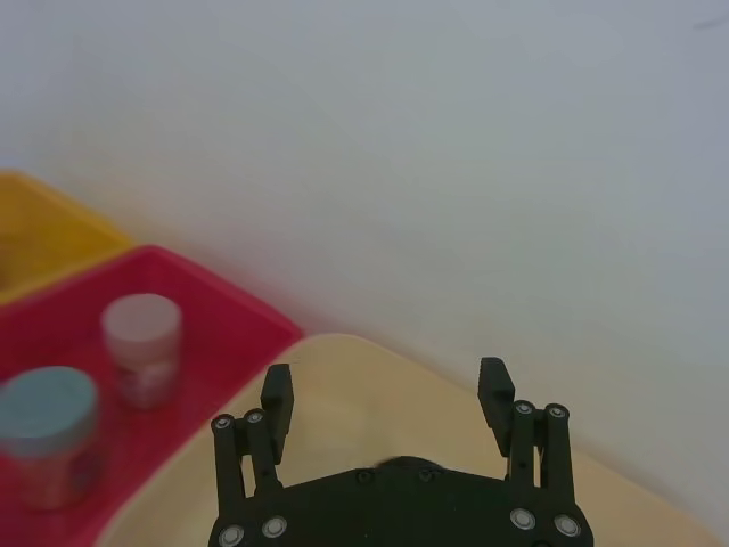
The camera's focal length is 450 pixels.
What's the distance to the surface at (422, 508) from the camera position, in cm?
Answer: 10.5
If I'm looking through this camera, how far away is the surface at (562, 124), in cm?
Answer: 23.4
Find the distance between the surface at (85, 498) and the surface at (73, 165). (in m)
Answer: 0.291
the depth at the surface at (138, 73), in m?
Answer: 0.324
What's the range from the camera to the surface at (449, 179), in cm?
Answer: 27.2
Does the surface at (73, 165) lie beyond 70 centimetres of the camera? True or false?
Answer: false
